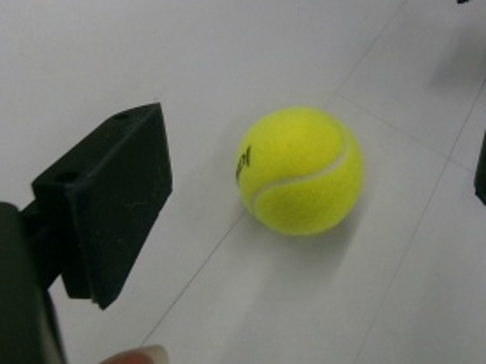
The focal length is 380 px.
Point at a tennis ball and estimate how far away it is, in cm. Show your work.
Location: (300, 166)
Edge pixels: (299, 108), (299, 234)
Apparent size = 234 − 108 = 126 px
Physical size ≈ 6.2 cm
Distance from the camera = focal length × physical size / apparent size = 380 × 6.2 / 126 = 18.7 cm
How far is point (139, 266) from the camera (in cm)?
19.5
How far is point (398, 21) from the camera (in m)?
0.34
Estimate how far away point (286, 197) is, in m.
0.17
